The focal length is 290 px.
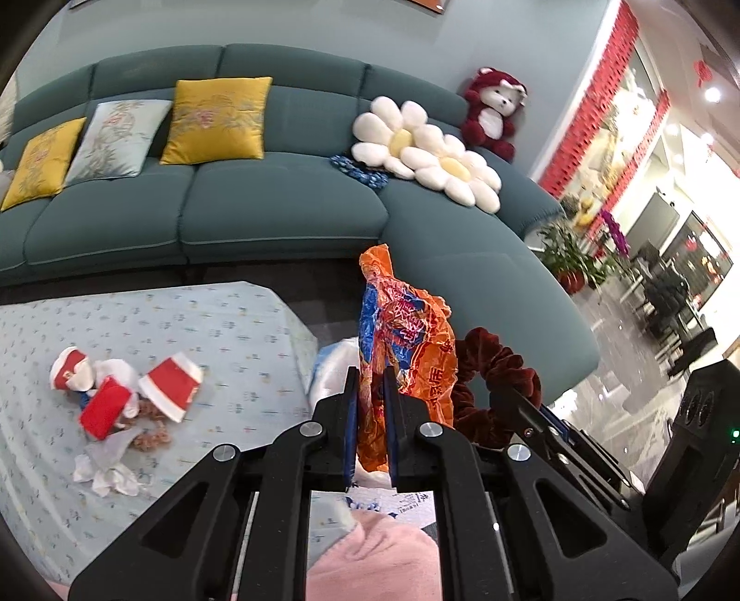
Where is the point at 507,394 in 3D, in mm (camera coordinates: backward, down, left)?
(-148, 56, -81)

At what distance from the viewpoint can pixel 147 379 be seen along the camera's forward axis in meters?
0.303

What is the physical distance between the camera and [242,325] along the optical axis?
456mm

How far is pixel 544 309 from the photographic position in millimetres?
835

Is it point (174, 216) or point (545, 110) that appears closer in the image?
point (174, 216)

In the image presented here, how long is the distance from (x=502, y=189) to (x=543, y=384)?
107.8 centimetres

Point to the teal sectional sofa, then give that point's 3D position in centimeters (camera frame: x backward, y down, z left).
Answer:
[278, 212], at (-82.1, -27.2, 28.8)

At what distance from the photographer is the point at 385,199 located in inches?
41.54

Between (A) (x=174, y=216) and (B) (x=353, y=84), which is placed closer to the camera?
(A) (x=174, y=216)

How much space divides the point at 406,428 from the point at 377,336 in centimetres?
4.9

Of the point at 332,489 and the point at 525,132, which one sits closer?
the point at 332,489

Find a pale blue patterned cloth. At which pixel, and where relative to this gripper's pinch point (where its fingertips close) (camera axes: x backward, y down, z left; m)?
(208, 323), offset (-0.305, 0.005, 0.281)

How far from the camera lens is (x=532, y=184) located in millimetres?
1307

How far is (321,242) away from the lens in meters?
0.927

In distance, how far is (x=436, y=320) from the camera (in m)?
0.153

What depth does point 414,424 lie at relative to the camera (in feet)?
0.282

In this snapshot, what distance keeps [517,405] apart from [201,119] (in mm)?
1244

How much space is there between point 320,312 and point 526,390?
1002mm

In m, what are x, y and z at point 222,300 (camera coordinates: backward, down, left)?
(-0.475, 0.001, 0.274)

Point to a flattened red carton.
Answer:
[103,407]
